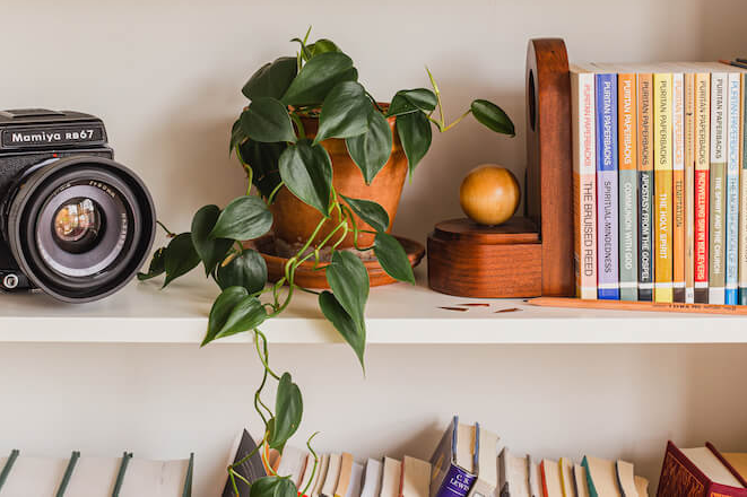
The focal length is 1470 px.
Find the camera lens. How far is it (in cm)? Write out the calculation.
Location: (80, 227)
Edges: (18, 262), (146, 189)
Span in pixels = √((146 - 18)² + (262 - 189)²) = 147 px
True span ≈ 10.7 cm
Depth = focal length · true span / span in pixels = 1470 · 10.7 / 147 = 107.0 cm
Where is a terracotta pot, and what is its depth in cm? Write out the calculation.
Location: (346, 184)
Edges: (274, 232), (406, 155)
Span in pixels = √((406 - 274)² + (232 - 155)²) = 153 px
True span ≈ 11.6 cm
Depth = focal length · true span / span in pixels = 1470 · 11.6 / 153 = 111.5 cm
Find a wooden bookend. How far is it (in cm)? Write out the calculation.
Location: (545, 205)
Edges: (491, 297), (563, 42)
Span in pixels = √((563 - 491)² + (297 - 42)²) = 265 px
True span ≈ 20.0 cm
Depth = focal length · true span / span in pixels = 1470 · 20.0 / 265 = 110.9 cm
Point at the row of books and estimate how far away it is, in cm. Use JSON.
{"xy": [719, 179], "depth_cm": 108.7}
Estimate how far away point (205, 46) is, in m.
1.228
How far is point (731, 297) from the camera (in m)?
1.092
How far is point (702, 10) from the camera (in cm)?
123.1
